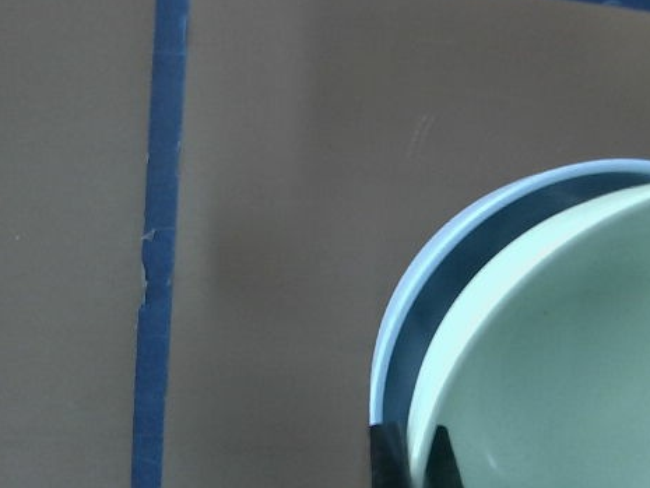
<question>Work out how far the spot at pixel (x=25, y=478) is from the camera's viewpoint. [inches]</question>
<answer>8.7 in</answer>
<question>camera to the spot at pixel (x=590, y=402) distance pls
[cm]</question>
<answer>19.6 cm</answer>
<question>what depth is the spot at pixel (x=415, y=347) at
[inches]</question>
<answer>8.1 in</answer>
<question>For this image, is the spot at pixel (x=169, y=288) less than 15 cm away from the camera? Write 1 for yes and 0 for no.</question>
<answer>0</answer>
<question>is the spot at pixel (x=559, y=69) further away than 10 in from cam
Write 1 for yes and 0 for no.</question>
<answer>0</answer>
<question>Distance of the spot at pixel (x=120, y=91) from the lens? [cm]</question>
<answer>20.0 cm</answer>
